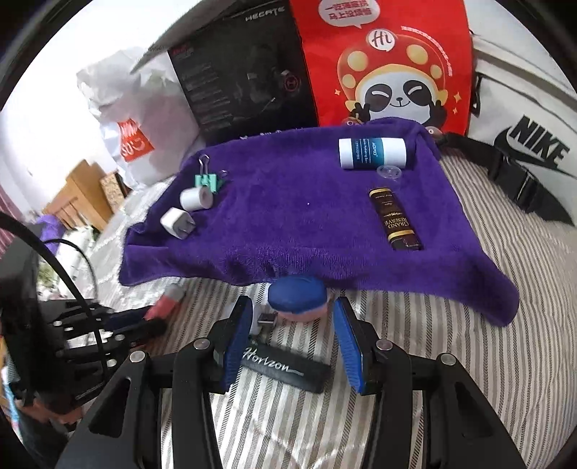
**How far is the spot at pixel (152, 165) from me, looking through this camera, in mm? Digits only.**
331

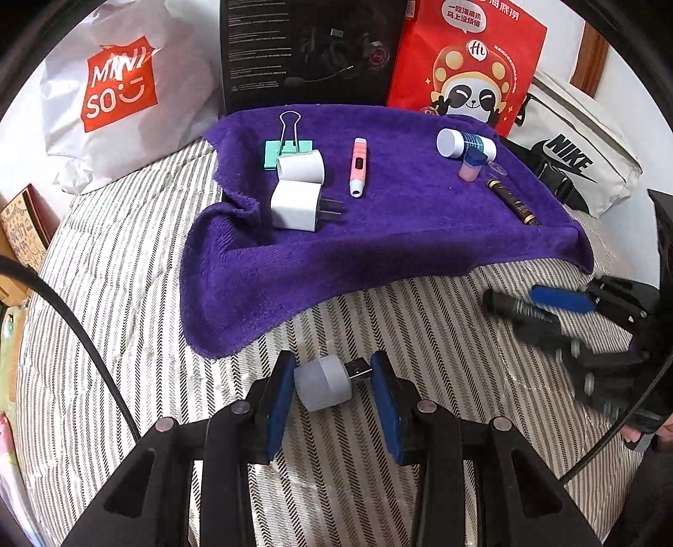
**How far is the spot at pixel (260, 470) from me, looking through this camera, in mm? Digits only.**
98

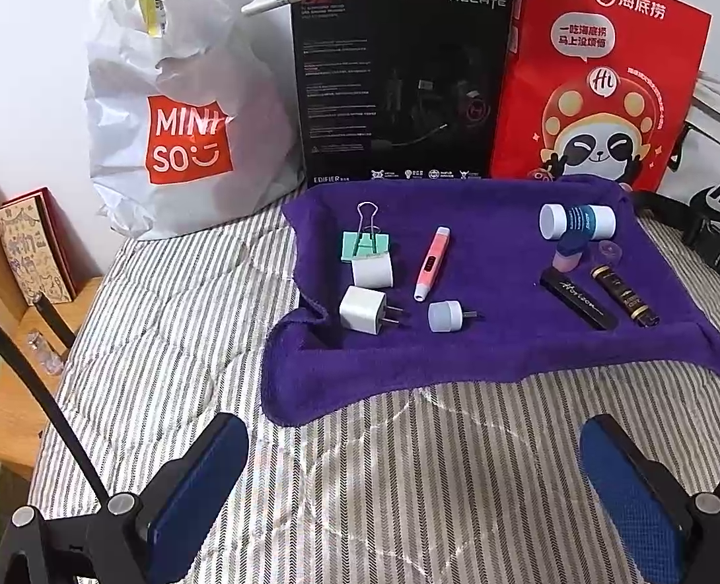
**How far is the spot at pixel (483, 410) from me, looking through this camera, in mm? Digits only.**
261

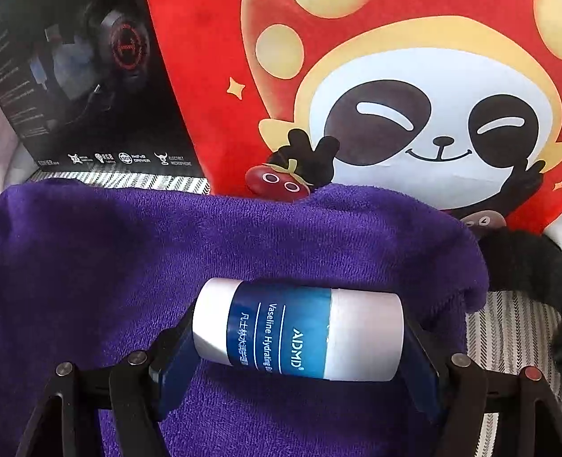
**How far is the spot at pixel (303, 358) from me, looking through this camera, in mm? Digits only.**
85

